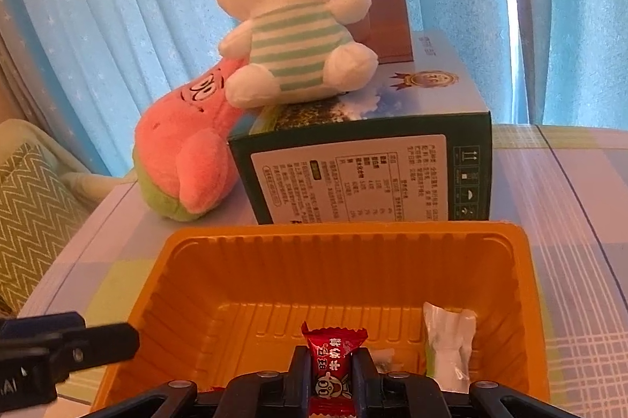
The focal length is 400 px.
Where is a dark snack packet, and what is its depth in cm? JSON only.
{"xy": [333, 344], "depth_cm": 14.0}
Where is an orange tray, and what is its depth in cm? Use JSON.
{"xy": [225, 301], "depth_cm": 33.6}
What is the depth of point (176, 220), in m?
0.441
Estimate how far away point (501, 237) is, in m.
0.242
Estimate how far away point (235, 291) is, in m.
0.328
